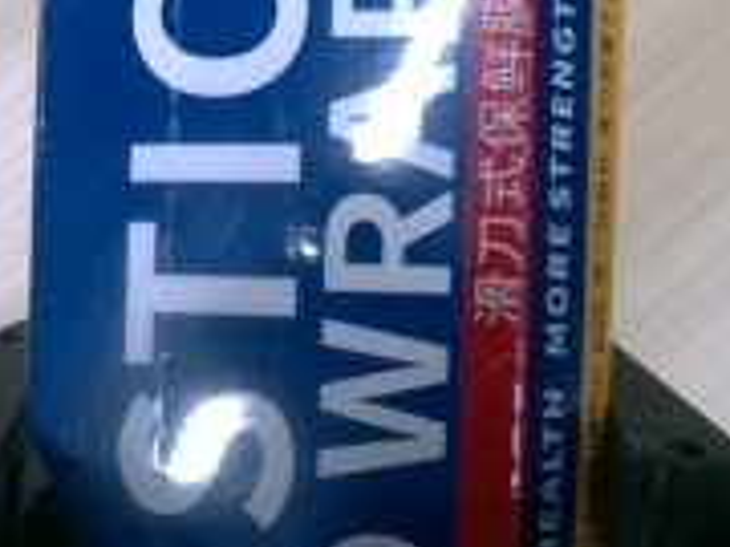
box (x, y) ... (318,338)
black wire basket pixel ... No black wire basket in view.
pixel (168,309) camera distance ... 7.6 centimeters.
